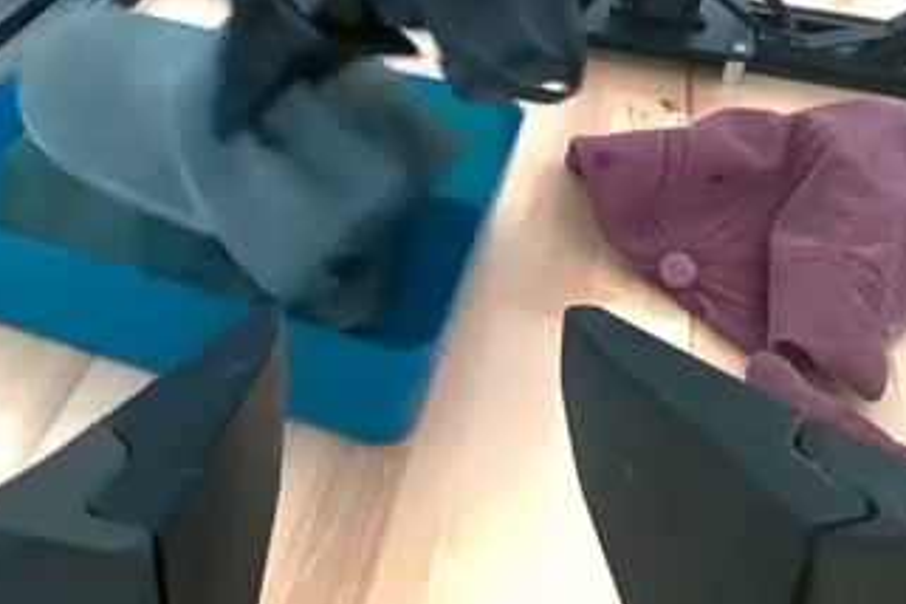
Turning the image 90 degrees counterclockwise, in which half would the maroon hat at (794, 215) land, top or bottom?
top
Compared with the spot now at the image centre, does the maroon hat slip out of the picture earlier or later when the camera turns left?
earlier
